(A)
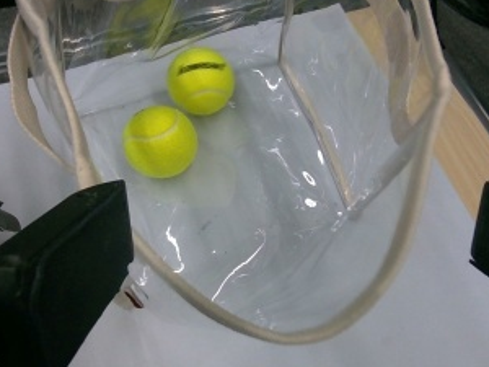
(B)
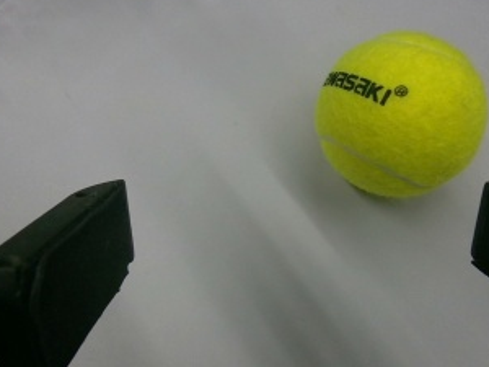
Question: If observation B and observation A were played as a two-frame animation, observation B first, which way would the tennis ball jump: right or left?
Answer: left

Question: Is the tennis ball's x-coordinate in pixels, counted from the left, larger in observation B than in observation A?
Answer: yes

